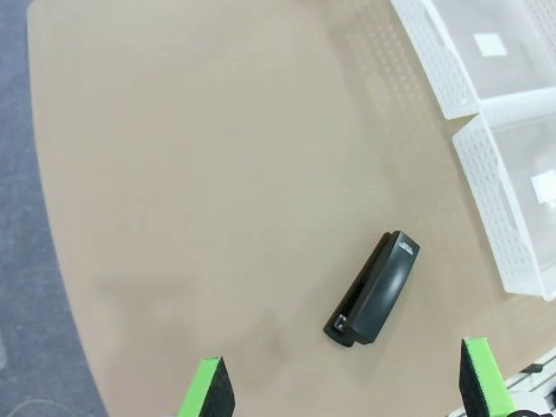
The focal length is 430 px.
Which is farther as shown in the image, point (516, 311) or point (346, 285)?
point (516, 311)

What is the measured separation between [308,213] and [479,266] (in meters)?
0.208

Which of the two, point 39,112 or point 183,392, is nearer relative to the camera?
point 183,392

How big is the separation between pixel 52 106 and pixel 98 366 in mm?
258

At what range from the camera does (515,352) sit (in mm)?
435

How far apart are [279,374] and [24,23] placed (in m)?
1.584

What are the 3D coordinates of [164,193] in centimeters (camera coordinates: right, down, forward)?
(-10.7, -1.5, 39.6)

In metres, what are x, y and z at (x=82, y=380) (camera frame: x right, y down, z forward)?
(-0.576, 0.489, 1.096)

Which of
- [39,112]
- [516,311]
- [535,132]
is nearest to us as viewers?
[39,112]

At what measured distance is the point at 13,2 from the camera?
1322 mm

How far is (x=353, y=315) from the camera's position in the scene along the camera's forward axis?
0.361 meters

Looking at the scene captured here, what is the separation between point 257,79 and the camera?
43.8cm

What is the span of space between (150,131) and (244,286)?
0.175 metres

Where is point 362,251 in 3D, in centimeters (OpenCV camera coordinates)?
(8.5, 4.2, 42.2)

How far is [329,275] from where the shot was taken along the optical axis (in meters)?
0.411

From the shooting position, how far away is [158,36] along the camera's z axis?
0.427 meters

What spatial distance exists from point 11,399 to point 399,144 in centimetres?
127.6

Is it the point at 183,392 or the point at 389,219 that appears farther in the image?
the point at 389,219

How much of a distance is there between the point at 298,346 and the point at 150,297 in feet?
0.477

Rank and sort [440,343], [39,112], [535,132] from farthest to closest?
[535,132], [440,343], [39,112]

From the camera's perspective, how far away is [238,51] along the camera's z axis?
441 mm

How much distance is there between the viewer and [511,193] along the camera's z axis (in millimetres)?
386

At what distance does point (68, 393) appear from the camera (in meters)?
1.079
